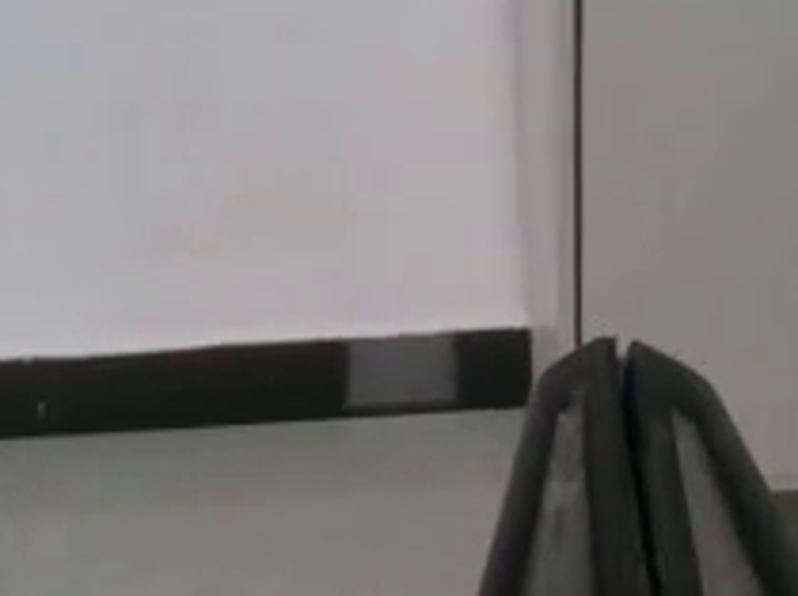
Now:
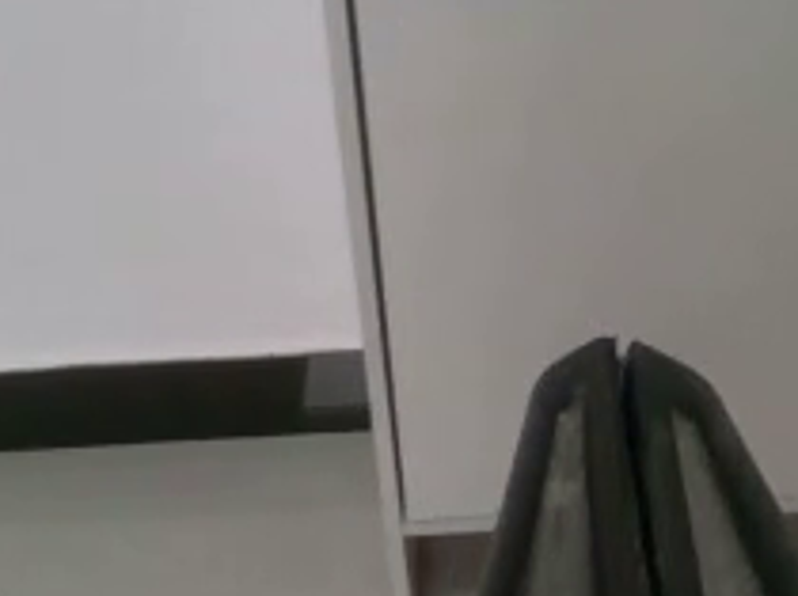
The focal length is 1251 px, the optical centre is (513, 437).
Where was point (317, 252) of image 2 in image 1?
[460, 233]
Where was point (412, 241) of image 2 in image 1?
[611, 211]
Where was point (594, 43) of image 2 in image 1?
out of view
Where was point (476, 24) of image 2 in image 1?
out of view
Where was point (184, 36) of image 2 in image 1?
[343, 20]
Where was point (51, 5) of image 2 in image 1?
out of view
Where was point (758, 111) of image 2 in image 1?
out of view
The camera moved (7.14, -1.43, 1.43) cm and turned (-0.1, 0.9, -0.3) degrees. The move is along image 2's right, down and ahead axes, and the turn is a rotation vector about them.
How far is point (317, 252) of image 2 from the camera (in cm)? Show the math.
In image 1: (460, 233)
Lens distortion: small
With the camera's turn undone = (460, 233) rotated by (0.1, -0.9, 0.3) degrees = (441, 230)
Shift in x = 441 − 317 = 124 px
Pixels from centre = 441 − 513 = -72 px
Depth = (focal length × move right − pixels from centre × move ahead) / shift = (1251 × 7.14 − (-72) × 1.43) / 124 = (8932.14 − (-102.96)) / 124 = 9035.1 / 124 = 72.9 cm
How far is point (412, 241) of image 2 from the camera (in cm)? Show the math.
In image 1: (611, 211)
Lens distortion: small
With the camera's turn undone = (611, 211) rotated by (0.1, -0.9, 0.3) degrees = (592, 209)
Shift in x = 592 − 412 = 180 px
Pixels from centre = 592 − 513 = 79 px
Depth = (focal length × move right − pixels from centre × move ahead) / shift = (1251 × 7.14 − 79 × 1.43) / 180 = (8932.14 − 112.97) / 180 = 8819.17 / 180 = 49.0 cm
